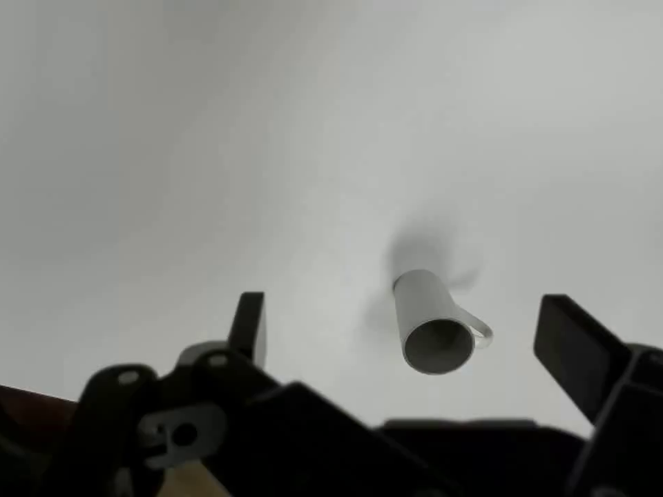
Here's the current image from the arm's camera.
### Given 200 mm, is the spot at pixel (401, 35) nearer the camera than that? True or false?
False

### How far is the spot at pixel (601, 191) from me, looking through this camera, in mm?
Approx. 653 mm

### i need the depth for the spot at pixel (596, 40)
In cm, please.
Approx. 56.9 cm

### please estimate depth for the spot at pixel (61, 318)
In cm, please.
Approx. 71.8 cm

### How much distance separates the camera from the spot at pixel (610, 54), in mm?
Approx. 577 mm

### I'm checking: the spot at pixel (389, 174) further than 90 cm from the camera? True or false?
False

